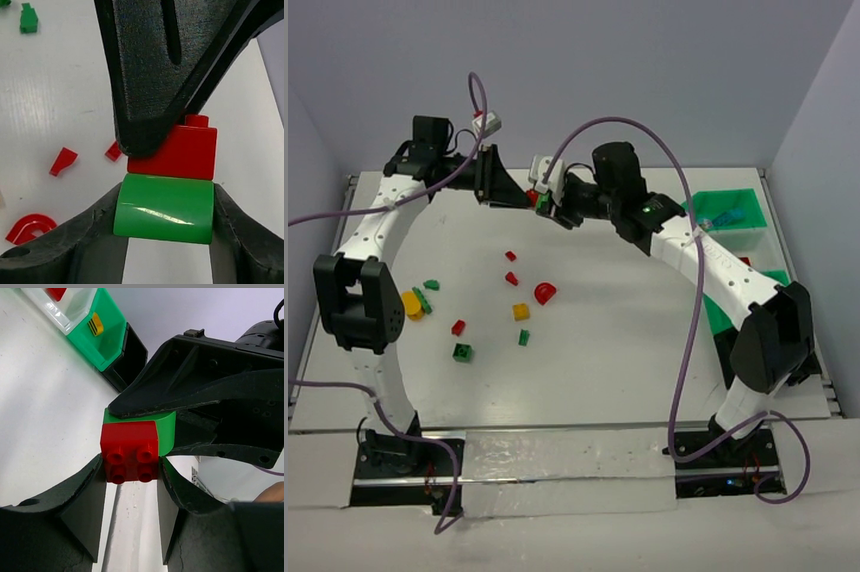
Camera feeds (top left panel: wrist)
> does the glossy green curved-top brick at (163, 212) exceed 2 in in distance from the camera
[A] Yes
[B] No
A
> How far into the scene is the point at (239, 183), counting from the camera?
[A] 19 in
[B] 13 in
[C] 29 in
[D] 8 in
A
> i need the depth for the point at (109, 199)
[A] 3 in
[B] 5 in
B
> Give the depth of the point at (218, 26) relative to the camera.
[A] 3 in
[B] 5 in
B
